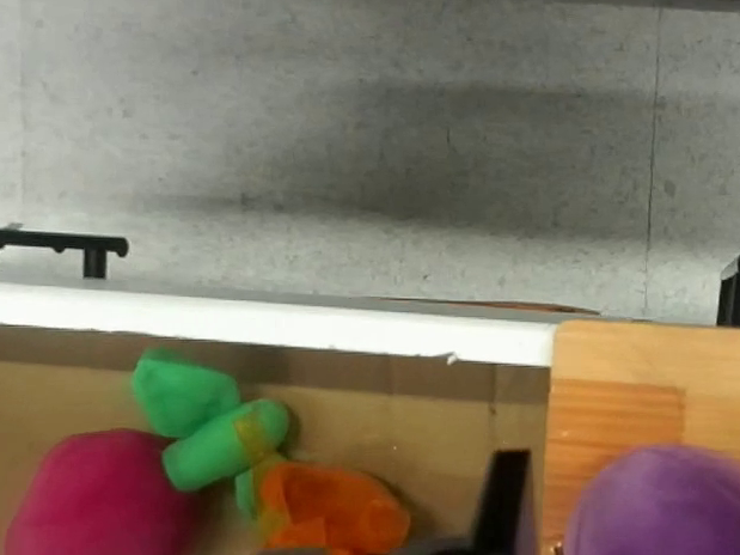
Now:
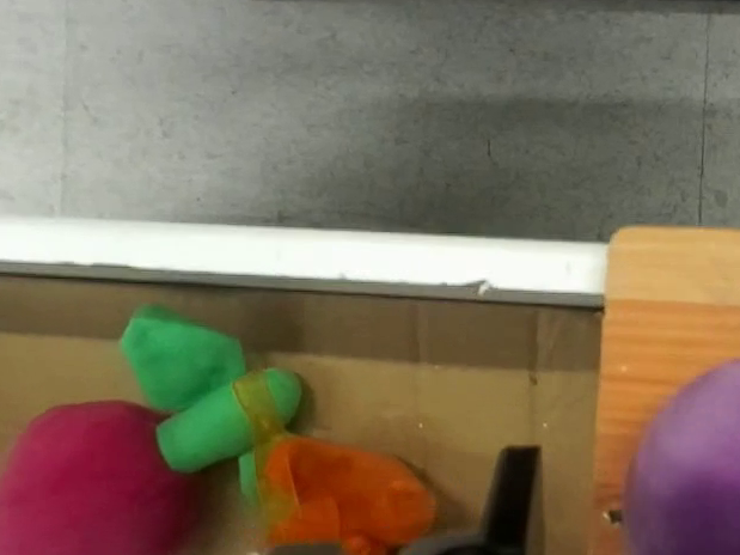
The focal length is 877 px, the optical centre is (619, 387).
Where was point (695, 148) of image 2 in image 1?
[645, 139]
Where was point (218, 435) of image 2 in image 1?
[216, 459]
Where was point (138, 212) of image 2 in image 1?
[99, 191]
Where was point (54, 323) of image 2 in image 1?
[61, 355]
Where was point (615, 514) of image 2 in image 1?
[558, 550]
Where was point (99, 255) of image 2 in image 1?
[116, 317]
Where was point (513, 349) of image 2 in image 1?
[474, 385]
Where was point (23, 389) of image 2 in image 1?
[34, 412]
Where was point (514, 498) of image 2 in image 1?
on the gripper
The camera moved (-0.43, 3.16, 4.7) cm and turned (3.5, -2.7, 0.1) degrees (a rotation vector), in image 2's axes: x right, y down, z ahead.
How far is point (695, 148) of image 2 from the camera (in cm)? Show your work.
Same point in image 1: (645, 139)
Lens distortion: small
Corrected for the turn = (645, 139) rotated by (-3.5, 2.7, -0.1) degrees = (685, 195)
Shift in y = 195 − 148 = 47 px
Pixels from centre = 195 − 387 = -192 px
Depth = (focal length × move down − pixels from centre × move ahead) ÷ shift = (877 × 3.16 − (-192) × 4.7) ÷ 47 = (2771.32 − (-902.4)) ÷ 47 = 3673.72 ÷ 47 = 78.2 cm
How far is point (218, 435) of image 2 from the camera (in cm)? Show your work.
Same point in image 1: (216, 459)
Lens distortion: small
Corrected for the turn = (216, 459) rotated by (-3.5, 2.7, -0.1) degrees = (263, 512)
Shift in y = 512 − 435 = 77 px
Pixels from centre = 512 − 387 = 125 px
Depth = (focal length × move down − pixels from centre × move ahead) ÷ shift = (877 × 3.16 − 125 × 4.7) ÷ 77 = (2771.32 − 587.5) ÷ 77 = 2183.82 ÷ 77 = 28.4 cm
